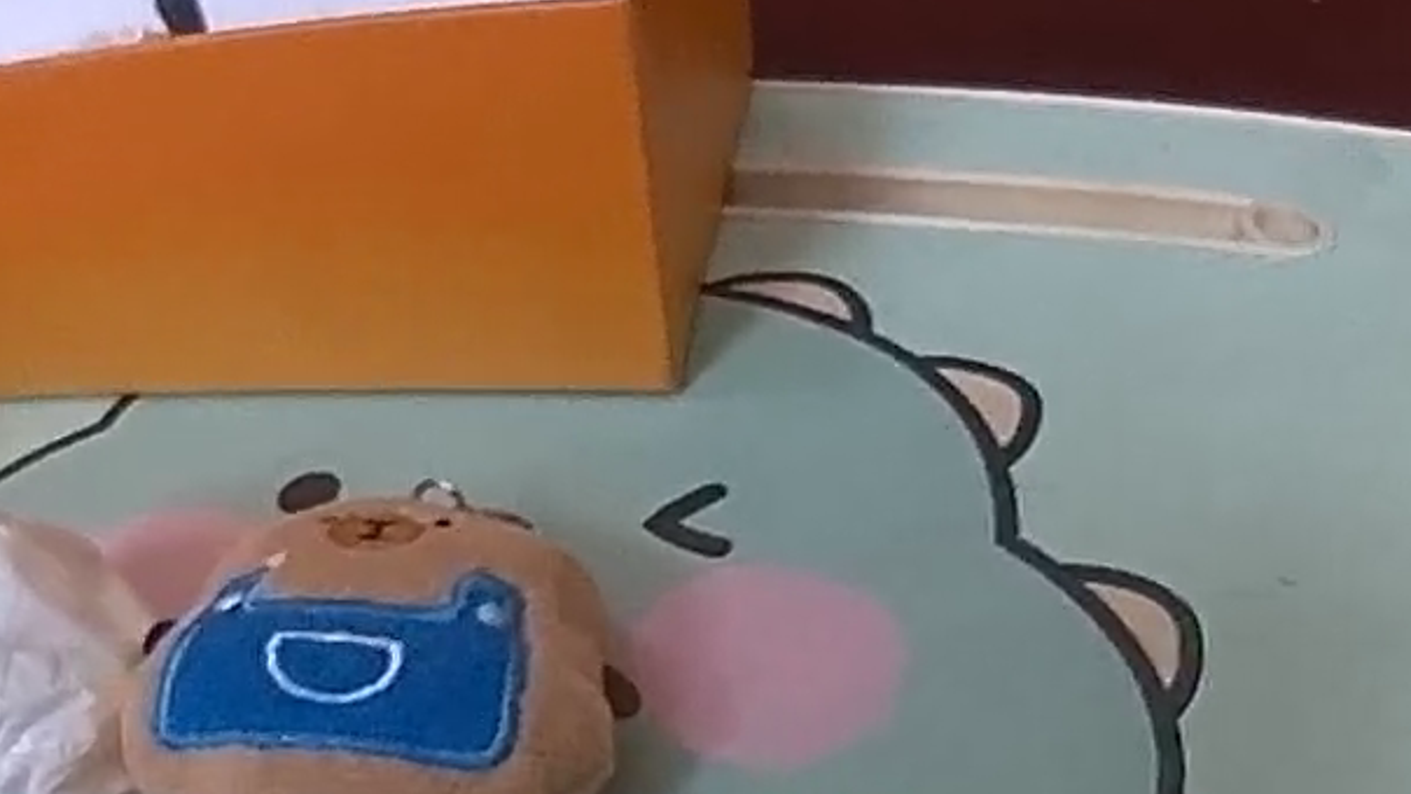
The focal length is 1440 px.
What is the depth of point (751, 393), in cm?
22.2
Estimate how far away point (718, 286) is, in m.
0.244
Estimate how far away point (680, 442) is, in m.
0.216
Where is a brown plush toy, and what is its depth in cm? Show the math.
Position in the image: (393, 680)
Edge pixels: (142, 671), (614, 676)
Size in the image = √((614 - 142)² + (676 - 671)²) = 472 px
Real size ≈ 5.2 cm
Depth = focal length × real size / size in the image = 1440 × 5.2 / 472 = 15.9 cm
